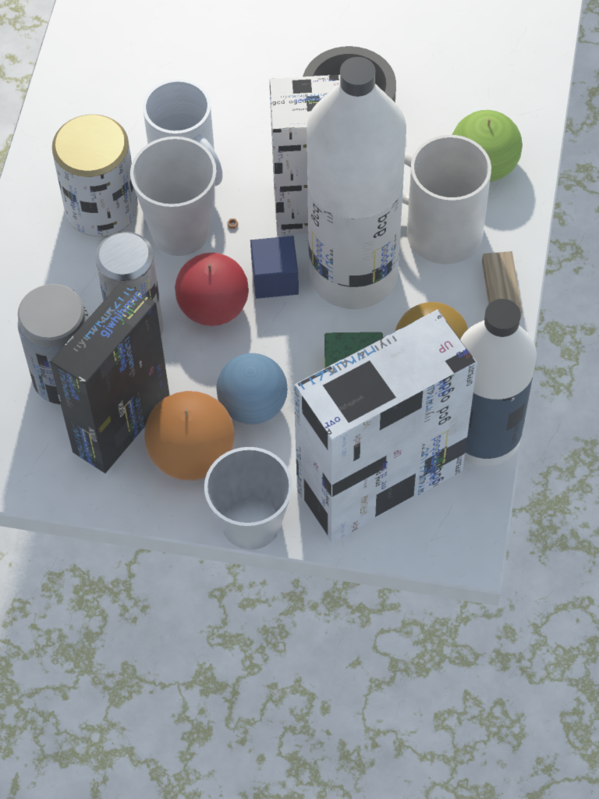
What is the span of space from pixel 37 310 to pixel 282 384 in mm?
235

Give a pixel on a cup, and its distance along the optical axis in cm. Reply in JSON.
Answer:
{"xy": [175, 182], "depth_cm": 189.0}

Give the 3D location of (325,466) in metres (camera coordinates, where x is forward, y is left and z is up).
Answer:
(1.627, -0.022, -0.058)

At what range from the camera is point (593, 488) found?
251.1 cm

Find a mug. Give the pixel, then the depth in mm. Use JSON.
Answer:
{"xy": [443, 217], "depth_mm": 1819}

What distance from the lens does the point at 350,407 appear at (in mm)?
1581

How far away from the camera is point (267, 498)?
1755 millimetres

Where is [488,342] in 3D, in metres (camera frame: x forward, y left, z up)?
(1.627, -0.161, 0.049)

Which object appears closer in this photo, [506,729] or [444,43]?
[444,43]

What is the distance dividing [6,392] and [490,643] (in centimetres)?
84.3

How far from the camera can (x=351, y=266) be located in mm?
1798

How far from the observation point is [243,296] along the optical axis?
182.4 centimetres

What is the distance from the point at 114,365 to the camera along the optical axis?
5.460 feet

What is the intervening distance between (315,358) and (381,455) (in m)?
0.219

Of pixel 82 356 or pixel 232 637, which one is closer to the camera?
pixel 82 356

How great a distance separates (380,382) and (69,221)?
0.465 metres

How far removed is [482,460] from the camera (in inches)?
69.68

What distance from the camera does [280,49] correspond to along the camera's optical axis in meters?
2.023

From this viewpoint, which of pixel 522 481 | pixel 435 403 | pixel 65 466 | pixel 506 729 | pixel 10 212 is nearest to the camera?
pixel 435 403
